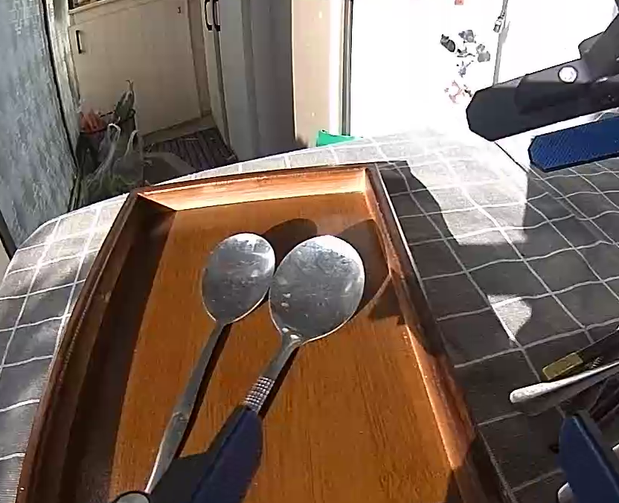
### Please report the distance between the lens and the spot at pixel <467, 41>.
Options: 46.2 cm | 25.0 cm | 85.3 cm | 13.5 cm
85.3 cm

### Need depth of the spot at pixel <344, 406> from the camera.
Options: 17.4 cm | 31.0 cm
17.4 cm

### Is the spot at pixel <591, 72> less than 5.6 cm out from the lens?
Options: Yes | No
No

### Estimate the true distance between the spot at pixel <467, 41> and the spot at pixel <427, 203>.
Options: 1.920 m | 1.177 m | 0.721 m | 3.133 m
0.721 m

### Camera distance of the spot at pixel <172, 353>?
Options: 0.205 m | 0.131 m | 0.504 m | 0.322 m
0.205 m

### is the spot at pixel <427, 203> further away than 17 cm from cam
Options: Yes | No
Yes

